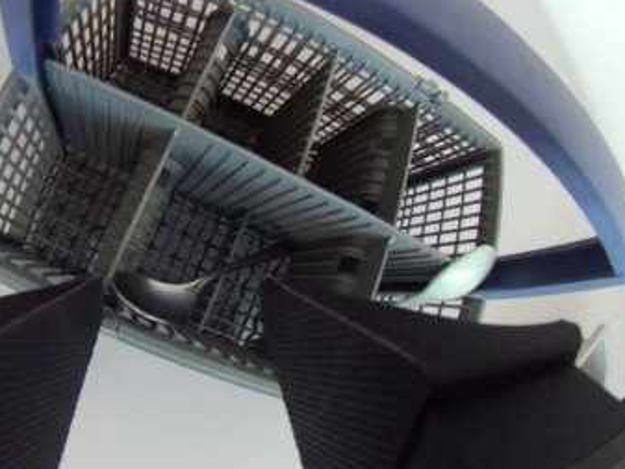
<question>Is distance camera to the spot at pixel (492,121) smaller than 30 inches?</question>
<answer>Yes.</answer>
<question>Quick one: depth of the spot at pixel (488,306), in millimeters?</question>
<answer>371 millimeters.</answer>
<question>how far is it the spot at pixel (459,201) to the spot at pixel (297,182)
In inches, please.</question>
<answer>5.1 inches.</answer>
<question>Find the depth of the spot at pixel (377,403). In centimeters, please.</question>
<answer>7.0 centimeters.</answer>
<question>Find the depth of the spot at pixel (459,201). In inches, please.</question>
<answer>9.7 inches.</answer>
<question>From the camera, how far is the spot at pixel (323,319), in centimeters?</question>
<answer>9.0 centimeters.</answer>
